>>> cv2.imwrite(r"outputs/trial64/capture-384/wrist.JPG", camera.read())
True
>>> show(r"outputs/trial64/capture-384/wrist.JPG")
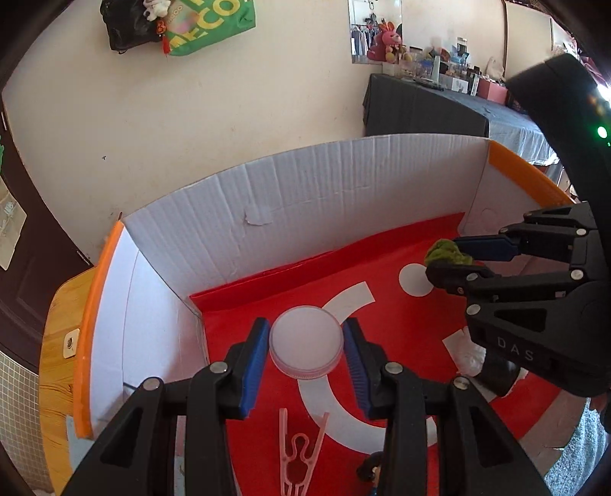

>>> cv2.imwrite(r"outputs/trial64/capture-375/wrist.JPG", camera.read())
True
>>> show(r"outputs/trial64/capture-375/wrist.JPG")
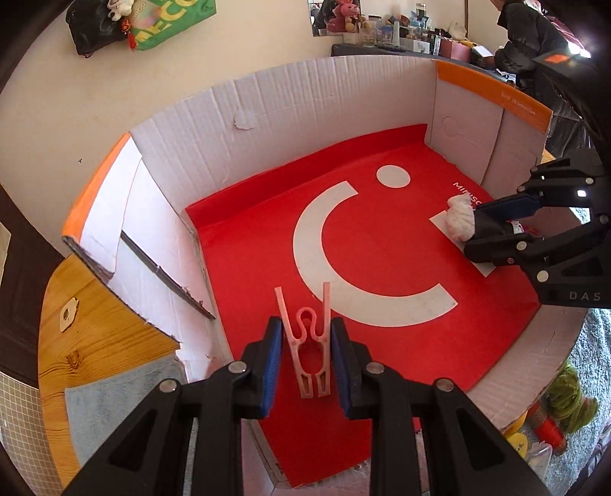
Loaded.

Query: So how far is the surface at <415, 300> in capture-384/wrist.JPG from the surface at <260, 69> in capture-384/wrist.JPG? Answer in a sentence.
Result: The distance of the surface at <415, 300> in capture-384/wrist.JPG from the surface at <260, 69> in capture-384/wrist.JPG is about 101 cm.
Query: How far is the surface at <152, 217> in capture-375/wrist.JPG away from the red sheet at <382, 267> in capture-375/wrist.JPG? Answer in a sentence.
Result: The distance from the surface at <152, 217> in capture-375/wrist.JPG to the red sheet at <382, 267> in capture-375/wrist.JPG is 14 cm.
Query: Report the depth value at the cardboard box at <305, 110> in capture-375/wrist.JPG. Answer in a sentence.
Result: The cardboard box at <305, 110> in capture-375/wrist.JPG appears at a camera distance of 15 cm.
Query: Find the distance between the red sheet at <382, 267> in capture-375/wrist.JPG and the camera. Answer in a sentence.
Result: The red sheet at <382, 267> in capture-375/wrist.JPG appears at a camera distance of 15 cm.
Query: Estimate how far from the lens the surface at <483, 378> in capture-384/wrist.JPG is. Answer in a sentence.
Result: The scene depth at the surface at <483, 378> in capture-384/wrist.JPG is 11 cm.
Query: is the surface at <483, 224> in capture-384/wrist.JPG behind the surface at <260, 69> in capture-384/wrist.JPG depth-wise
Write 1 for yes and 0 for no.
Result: 0
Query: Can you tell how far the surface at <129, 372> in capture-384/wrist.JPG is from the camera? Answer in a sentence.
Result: The camera's distance to the surface at <129, 372> in capture-384/wrist.JPG comes out to 7 cm.
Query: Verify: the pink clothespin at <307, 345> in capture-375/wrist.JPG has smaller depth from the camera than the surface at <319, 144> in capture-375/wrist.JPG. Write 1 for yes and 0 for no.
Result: 1
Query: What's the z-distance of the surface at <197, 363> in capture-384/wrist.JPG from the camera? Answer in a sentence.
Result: The camera is separated from the surface at <197, 363> in capture-384/wrist.JPG by 14 cm.
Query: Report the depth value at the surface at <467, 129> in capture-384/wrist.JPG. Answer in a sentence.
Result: Seen from the camera, the surface at <467, 129> in capture-384/wrist.JPG lies at a depth of 50 cm.
